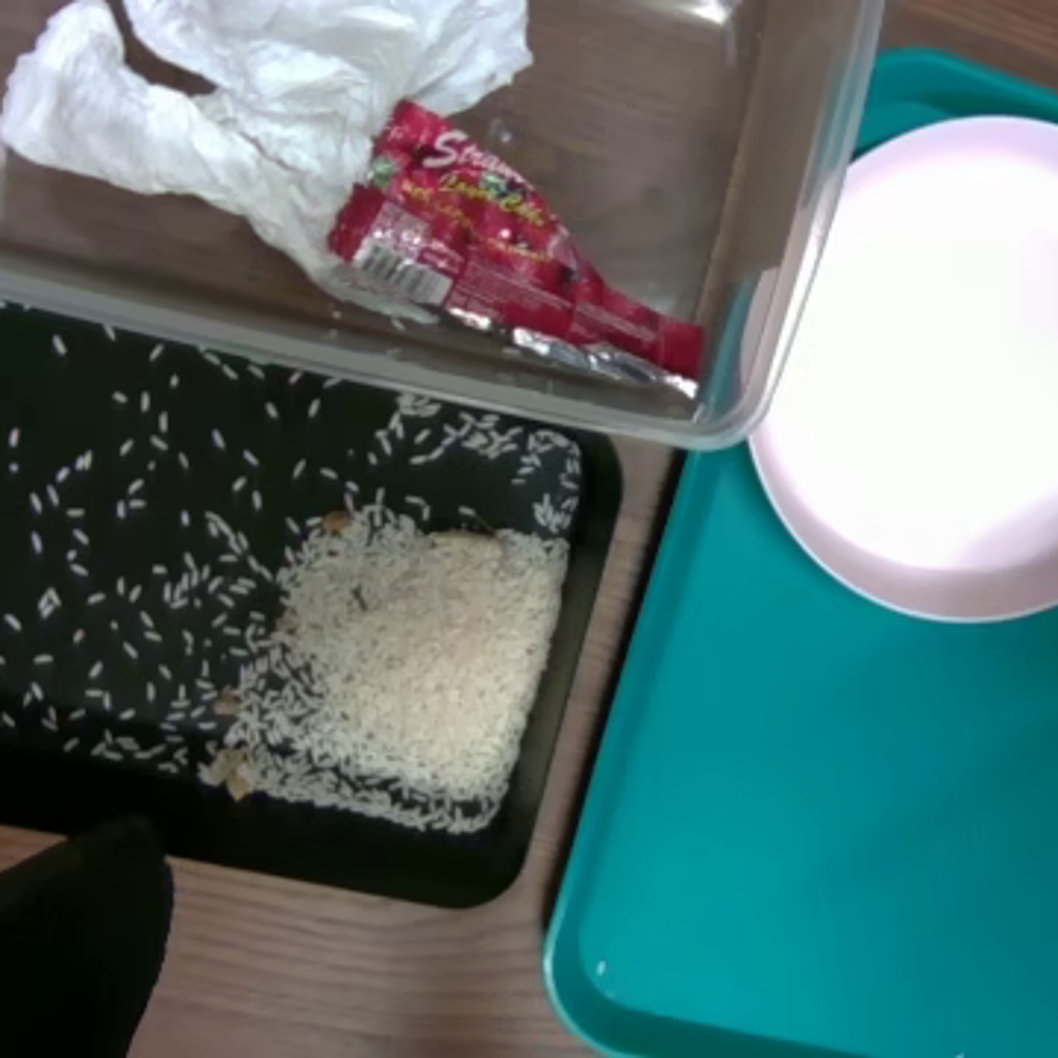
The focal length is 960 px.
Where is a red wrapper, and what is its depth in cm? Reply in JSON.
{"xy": [454, 236], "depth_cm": 32.4}
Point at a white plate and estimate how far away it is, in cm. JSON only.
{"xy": [983, 436], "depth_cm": 37.6}
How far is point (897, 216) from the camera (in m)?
0.353
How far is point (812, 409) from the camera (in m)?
0.364
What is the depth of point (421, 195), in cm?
31.9
